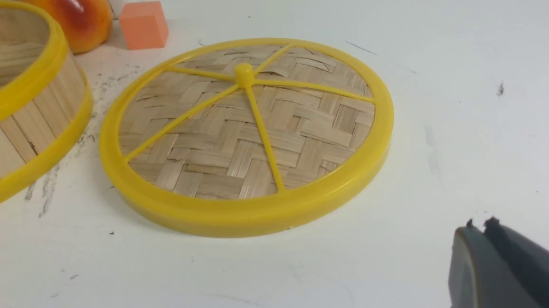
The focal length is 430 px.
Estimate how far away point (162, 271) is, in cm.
25.8
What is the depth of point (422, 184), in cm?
29.2
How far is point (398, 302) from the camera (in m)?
0.234
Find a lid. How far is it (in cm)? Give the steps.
Pixel: (247, 133)
Edges: (100, 157), (393, 117)
Span in pixels = sqrt((393 - 100)^2 + (157 - 117)^2) = 296 px
Real span: about 21.4 cm
Distance from the camera = focal length * real span / span in pixels = 430 * 21.4 / 296 = 31.1 cm
